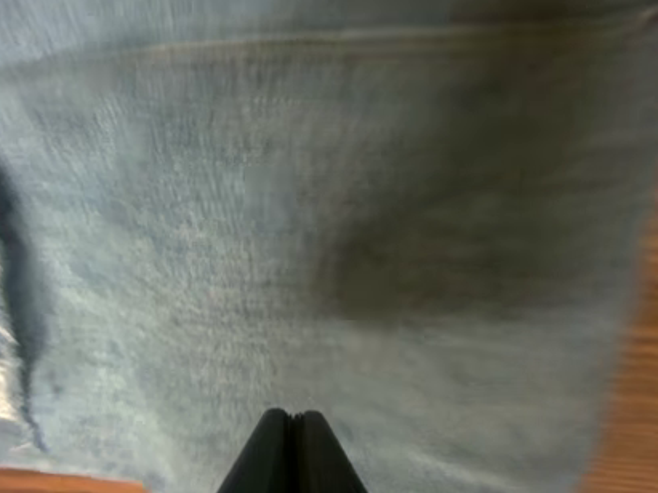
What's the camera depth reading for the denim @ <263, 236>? Around 5.5 inches.
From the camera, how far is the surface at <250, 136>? Around 5.0 inches.
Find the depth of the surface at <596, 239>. Around 4.9 inches.
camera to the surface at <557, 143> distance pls Around 4.6 inches.
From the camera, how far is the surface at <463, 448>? Around 6.2 inches.
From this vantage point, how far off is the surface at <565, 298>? Around 5.2 inches.
